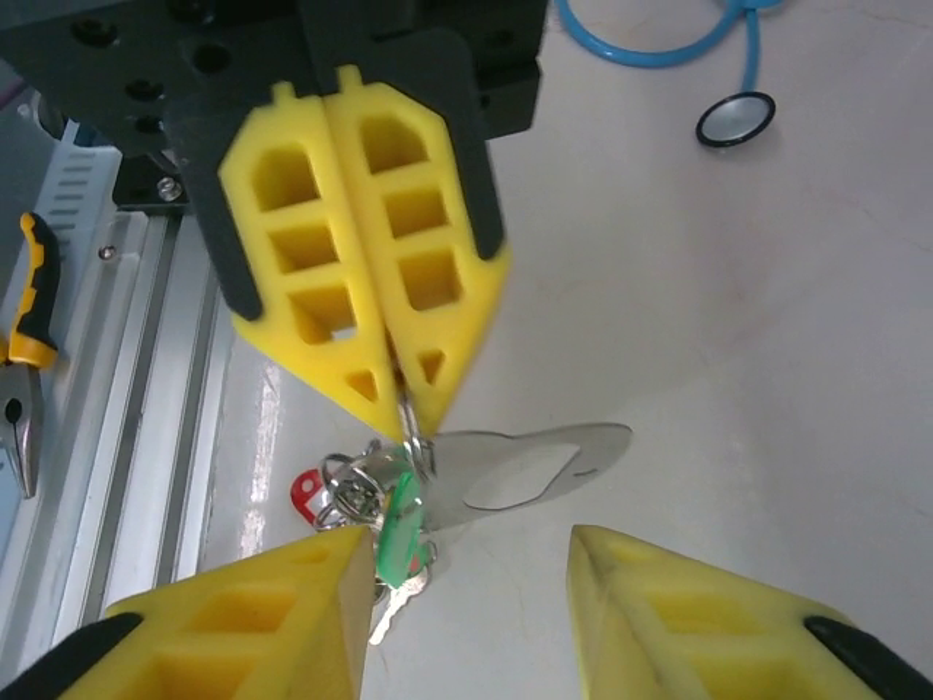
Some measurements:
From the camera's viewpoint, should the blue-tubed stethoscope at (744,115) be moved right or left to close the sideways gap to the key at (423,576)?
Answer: Left.
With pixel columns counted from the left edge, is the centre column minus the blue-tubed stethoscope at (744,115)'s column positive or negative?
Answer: Negative.
